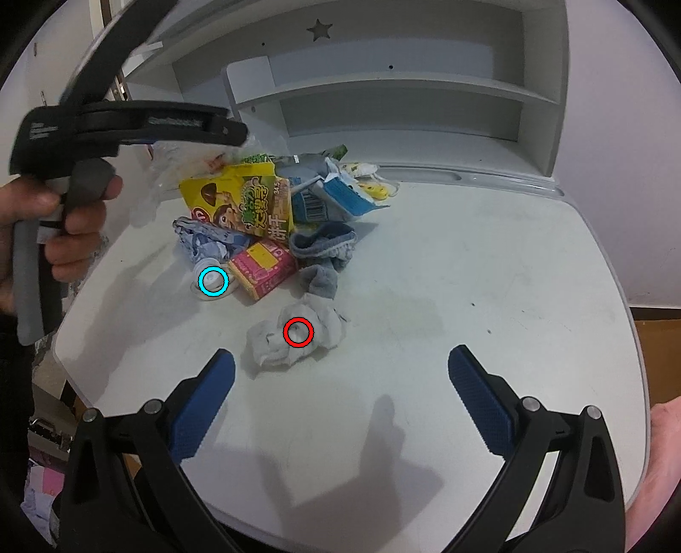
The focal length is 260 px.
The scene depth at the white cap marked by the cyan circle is 22.1 centimetres.
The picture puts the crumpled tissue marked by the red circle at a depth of 16.3 centimetres.
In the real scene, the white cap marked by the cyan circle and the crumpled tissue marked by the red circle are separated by 11.3 centimetres, point to point.
